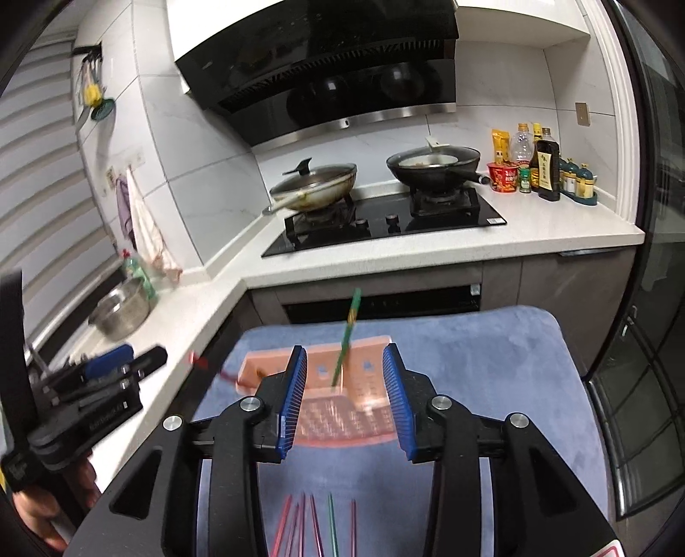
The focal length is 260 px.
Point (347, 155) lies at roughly 41 inches from the camera.
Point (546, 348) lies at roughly 14 inches from the camera.
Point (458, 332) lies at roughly 18 inches from the camera.
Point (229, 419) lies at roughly 3 inches from the camera.
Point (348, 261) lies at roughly 26 inches from the camera.
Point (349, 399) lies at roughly 10 inches from the camera.
